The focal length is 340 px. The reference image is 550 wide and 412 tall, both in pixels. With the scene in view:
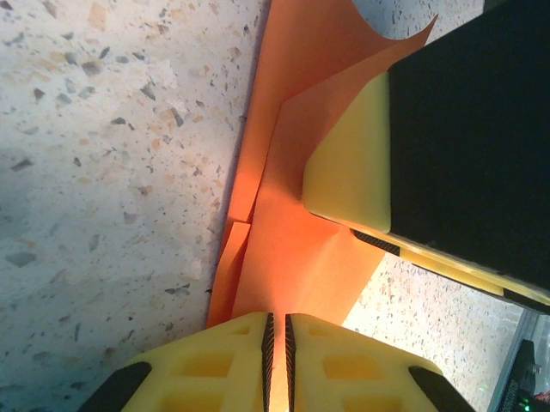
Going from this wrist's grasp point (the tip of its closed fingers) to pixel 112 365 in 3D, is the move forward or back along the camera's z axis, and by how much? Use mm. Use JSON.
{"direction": "back", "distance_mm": 19}

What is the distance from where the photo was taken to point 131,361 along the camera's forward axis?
0.065 meters

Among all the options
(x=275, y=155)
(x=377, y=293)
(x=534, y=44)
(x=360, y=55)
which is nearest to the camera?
(x=534, y=44)

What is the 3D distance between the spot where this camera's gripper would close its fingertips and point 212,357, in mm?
27

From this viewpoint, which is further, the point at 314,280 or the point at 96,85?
the point at 314,280

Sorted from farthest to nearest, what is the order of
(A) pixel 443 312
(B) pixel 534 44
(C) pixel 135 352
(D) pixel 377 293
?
(A) pixel 443 312 → (D) pixel 377 293 → (C) pixel 135 352 → (B) pixel 534 44

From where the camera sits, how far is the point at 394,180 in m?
0.067

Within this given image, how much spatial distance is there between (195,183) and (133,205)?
1.7cm

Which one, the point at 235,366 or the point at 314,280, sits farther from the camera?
the point at 314,280

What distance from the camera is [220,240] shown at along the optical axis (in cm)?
9.4

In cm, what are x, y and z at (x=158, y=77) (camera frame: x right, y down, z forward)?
(-2.8, -3.1, 8.0)

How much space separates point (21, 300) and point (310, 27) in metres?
0.111

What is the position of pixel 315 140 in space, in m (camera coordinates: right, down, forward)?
(0.014, -0.022, 0.113)

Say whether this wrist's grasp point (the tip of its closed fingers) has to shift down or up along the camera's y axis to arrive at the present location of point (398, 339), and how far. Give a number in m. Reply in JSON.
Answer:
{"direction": "down", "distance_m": 0.035}

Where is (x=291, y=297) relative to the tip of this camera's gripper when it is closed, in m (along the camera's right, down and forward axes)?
(0.004, -0.004, 0.018)

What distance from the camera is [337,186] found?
0.273ft

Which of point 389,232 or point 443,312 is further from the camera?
point 443,312

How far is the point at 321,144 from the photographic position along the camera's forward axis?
0.307 feet

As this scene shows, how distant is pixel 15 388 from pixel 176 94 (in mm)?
70

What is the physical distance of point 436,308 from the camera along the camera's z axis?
20.5 cm

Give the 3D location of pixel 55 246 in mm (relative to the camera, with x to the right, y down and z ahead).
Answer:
(-44, 8, 66)

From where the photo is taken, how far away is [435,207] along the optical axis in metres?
0.061

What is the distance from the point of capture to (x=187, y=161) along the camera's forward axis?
86mm

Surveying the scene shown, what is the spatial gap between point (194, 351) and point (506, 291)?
0.109 m

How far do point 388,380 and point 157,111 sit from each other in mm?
75

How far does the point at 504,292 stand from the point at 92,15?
0.482 feet

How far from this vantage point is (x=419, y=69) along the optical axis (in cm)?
6.8
